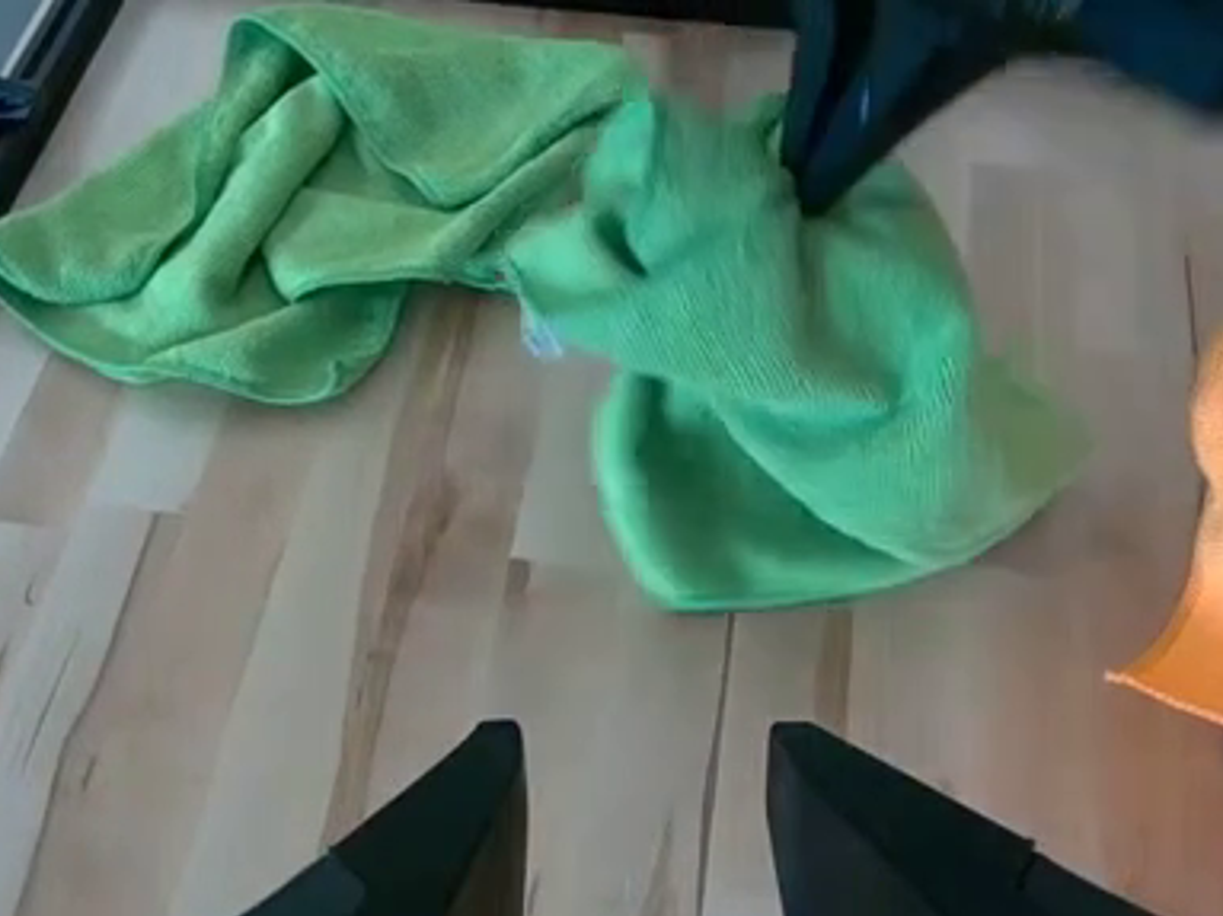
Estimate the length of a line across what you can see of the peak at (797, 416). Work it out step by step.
Real size ≈ 18.4 cm
Edge pixels: (613, 115), (900, 583)
Size in the image = sqrt((900 - 613)^2 + (583 - 115)^2) = 549 px
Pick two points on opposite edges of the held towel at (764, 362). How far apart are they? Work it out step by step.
Real size ≈ 18.4 cm
Edge pixels: (613, 114), (899, 583)
Size in the image = sqrt((899 - 613)^2 + (583 - 114)^2) = 549 px
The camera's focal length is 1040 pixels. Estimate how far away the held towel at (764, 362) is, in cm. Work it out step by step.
Depth = focal length * real size / size in the image = 1040 * 18.4 / 549 = 34.9 cm
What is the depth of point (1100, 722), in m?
0.368
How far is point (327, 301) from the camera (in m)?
0.439
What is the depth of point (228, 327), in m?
0.436
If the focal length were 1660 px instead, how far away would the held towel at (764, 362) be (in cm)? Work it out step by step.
Depth = focal length * real size / size in the image = 1660 * 18.4 / 549 = 55.6 cm
